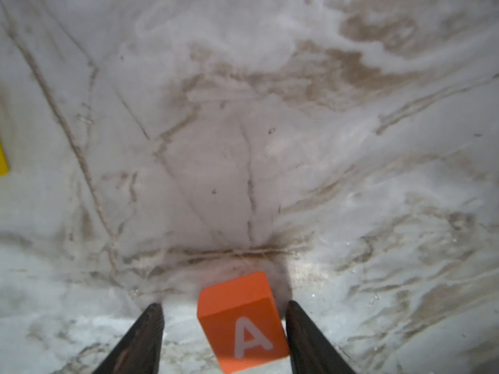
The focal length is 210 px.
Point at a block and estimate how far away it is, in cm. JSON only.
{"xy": [237, 310], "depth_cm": 8.0}
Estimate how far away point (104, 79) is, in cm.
6.9
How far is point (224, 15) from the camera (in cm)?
6.4
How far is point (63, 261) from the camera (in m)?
0.088
